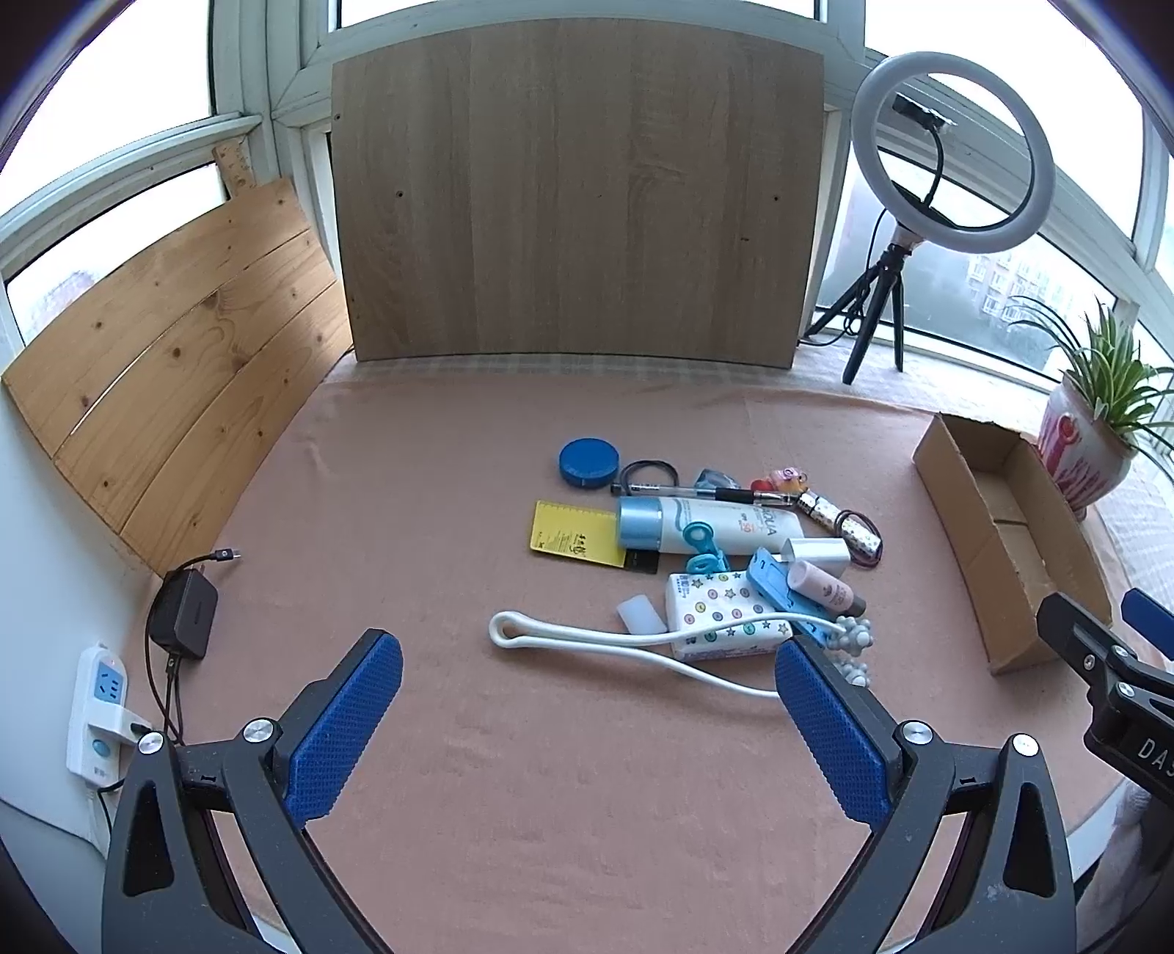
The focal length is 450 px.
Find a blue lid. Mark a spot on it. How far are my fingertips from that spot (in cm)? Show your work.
Where the fingertips would meet: pixel (588, 619), depth ≈ 13.1 cm
Blue lid: pixel (588, 461), depth ≈ 36.8 cm
Forward = object depth - fingertip depth = 36.8 - 13.1 = 23.7 cm
Right of the fingertips ≈ 0.0 cm
Down from the fingertips ≈ -6.7 cm
Total distance = √(forward² + right² + down²) = √(23.7² + 0.0² + (-6.7)²) = 24.6 cm
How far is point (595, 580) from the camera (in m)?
0.309
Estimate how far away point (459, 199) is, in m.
0.395
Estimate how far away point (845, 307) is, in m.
0.498
